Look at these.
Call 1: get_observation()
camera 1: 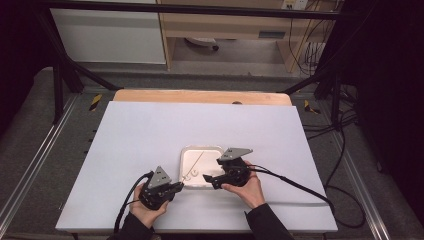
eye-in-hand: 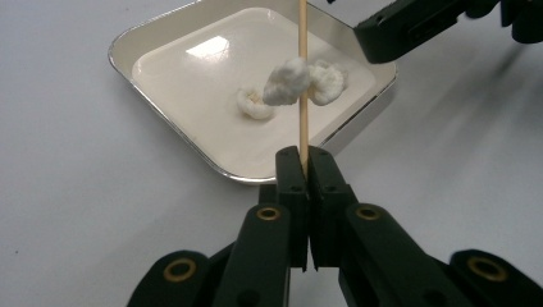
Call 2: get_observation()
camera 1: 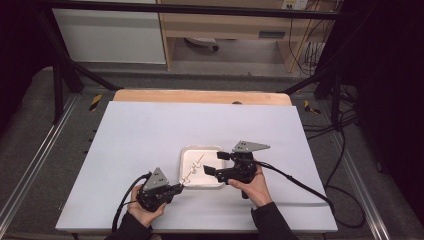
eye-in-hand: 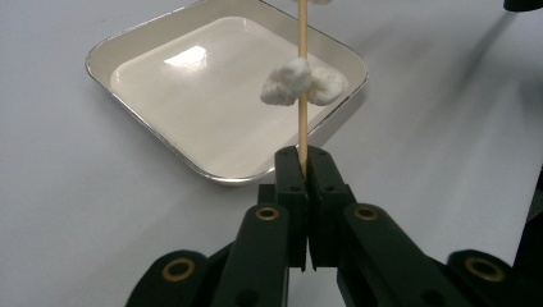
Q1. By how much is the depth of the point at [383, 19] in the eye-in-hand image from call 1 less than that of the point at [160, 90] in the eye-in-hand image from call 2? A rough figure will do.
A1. 0.07 m

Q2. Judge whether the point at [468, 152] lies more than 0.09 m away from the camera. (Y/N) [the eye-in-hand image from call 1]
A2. Y

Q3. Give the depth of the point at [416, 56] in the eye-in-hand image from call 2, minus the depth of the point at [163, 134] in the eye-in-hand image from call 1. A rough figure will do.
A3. 0.08 m

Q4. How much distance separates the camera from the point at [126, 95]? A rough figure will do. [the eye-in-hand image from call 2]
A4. approximately 0.18 m

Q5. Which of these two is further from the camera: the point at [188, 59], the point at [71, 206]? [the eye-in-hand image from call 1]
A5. the point at [188, 59]

